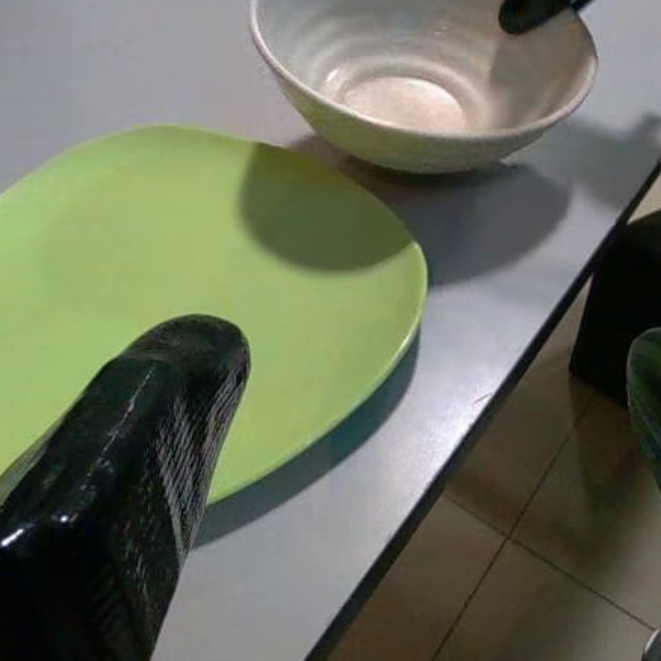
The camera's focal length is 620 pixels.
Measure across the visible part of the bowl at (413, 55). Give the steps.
Physical span: about 15.1 cm
Edges: (252, 23), (587, 90)
Span in the image = sqrt((587 - 252)^2 + (90 - 23)^2) = 342 px
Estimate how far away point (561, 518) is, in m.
0.843
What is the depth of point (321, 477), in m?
0.190
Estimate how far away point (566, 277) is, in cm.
25.3
